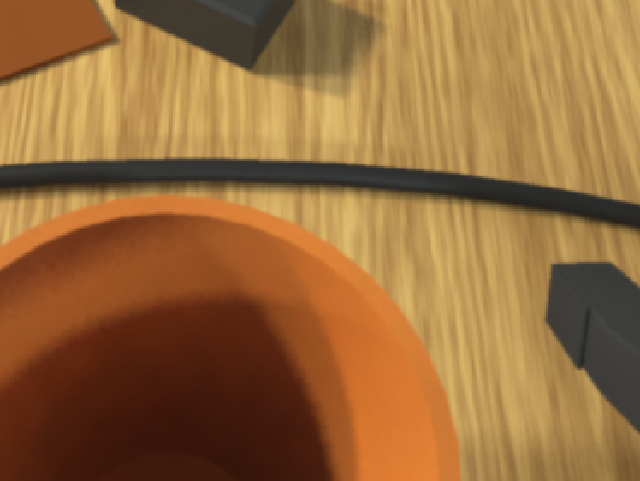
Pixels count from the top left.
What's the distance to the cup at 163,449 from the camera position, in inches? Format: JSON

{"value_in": 8.5}

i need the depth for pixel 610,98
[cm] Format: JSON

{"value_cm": 28.9}

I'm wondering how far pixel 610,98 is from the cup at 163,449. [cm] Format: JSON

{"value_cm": 16.9}

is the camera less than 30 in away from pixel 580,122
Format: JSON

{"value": true}

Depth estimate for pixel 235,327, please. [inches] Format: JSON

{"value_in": 6.4}

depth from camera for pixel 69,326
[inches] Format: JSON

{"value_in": 6.0}

